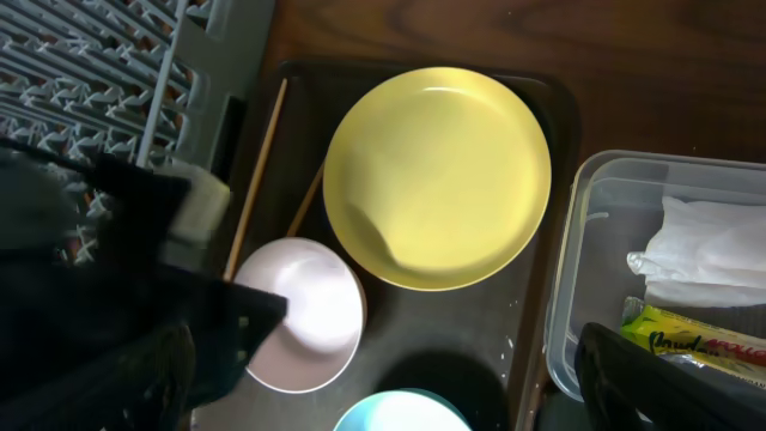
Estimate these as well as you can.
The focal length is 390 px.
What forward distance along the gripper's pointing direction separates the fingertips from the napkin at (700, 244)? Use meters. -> 0.147 meters
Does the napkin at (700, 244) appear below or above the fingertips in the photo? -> above
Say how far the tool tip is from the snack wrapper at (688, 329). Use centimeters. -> 26.4 centimeters
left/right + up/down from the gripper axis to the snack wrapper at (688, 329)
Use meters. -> 0.205 meters to the right, 0.105 meters down
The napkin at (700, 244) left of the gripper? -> no
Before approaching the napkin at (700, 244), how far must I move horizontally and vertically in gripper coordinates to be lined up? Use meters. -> 0.206 meters to the right, 0.050 meters down
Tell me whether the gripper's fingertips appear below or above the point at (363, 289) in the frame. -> below
